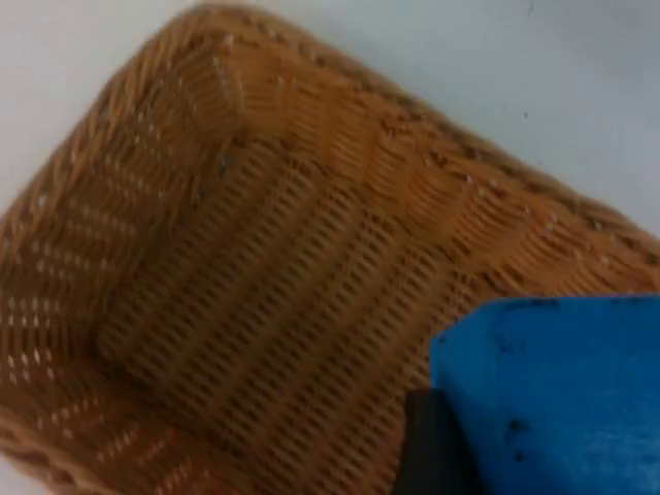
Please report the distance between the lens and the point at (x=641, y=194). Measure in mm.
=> Around 297 millimetres.
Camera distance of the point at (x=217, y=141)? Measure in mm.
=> I'd estimate 293 millimetres.
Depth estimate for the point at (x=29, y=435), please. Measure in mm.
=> Roughly 223 millimetres from the viewpoint.
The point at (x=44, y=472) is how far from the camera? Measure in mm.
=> About 219 millimetres from the camera.
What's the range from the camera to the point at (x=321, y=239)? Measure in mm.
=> It's about 289 millimetres away.
